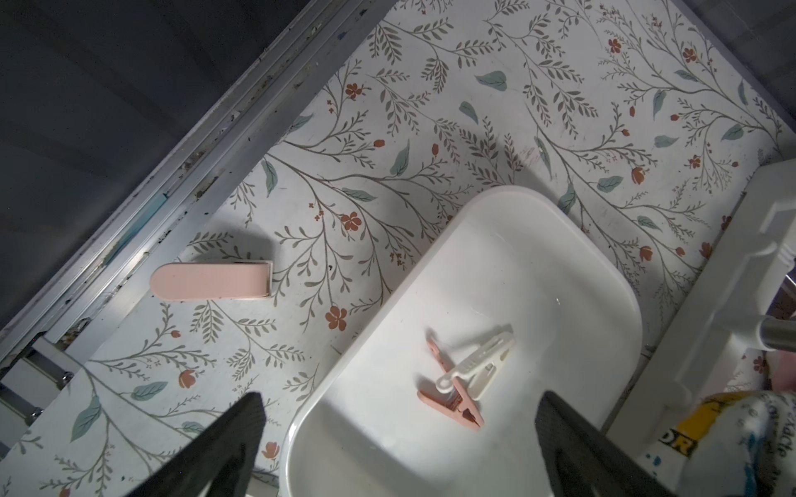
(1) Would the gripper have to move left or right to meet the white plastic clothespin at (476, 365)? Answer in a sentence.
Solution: For the white plastic clothespin at (476, 365), it's right.
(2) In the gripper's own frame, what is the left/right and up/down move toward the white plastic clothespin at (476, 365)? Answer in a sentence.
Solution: To center the white plastic clothespin at (476, 365) on the tool axis, the gripper moves 6.1 cm to the right and 8.8 cm down.
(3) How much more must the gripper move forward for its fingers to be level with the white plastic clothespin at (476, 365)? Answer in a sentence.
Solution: The white plastic clothespin at (476, 365) is 9.4 cm ahead.
